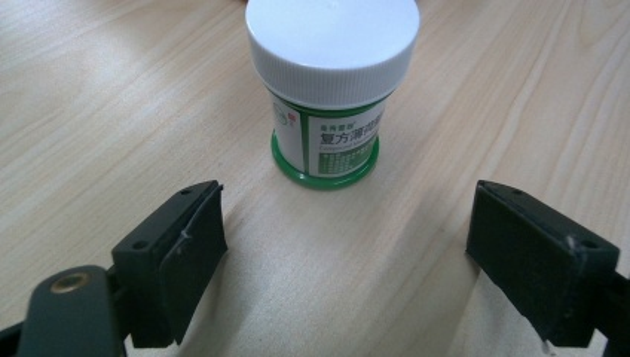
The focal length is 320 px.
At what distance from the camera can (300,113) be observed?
0.079 meters

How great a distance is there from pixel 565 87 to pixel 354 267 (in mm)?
127

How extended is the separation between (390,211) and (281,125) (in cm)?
4.8

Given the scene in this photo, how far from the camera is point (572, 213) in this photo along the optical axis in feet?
0.370

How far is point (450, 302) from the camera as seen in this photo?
0.098m

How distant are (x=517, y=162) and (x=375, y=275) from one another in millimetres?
72

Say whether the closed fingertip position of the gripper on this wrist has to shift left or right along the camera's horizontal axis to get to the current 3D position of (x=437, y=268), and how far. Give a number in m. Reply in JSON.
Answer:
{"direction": "right", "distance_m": 0.029}

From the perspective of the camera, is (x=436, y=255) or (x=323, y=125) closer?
(x=323, y=125)

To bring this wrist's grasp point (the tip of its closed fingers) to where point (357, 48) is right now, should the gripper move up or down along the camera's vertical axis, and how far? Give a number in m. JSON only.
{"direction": "up", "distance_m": 0.035}

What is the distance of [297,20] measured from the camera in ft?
0.233

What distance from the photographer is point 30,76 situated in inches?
5.39

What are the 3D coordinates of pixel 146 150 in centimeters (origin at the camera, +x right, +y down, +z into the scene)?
(-6.3, -1.0, 12.0)

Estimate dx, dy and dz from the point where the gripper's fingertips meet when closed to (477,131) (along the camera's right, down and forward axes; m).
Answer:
(0.056, -0.026, 0.015)

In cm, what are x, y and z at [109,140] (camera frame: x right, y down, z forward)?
(-7.9, -1.5, 12.2)

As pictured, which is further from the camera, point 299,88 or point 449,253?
point 449,253

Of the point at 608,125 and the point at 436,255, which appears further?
the point at 608,125

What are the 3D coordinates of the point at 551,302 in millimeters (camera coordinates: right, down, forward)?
(47, 25, 64)

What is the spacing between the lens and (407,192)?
0.115m

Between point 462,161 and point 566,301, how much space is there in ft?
0.224

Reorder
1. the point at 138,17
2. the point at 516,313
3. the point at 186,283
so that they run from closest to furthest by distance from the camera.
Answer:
the point at 186,283
the point at 516,313
the point at 138,17

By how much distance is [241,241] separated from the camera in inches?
4.13

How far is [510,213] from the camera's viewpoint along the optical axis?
0.074 m

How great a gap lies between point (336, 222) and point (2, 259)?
0.106 meters

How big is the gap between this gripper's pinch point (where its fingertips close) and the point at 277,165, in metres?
0.027

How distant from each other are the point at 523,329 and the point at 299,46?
10.1 cm

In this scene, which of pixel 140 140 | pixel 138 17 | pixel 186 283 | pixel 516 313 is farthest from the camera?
pixel 138 17

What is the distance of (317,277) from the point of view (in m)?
0.100
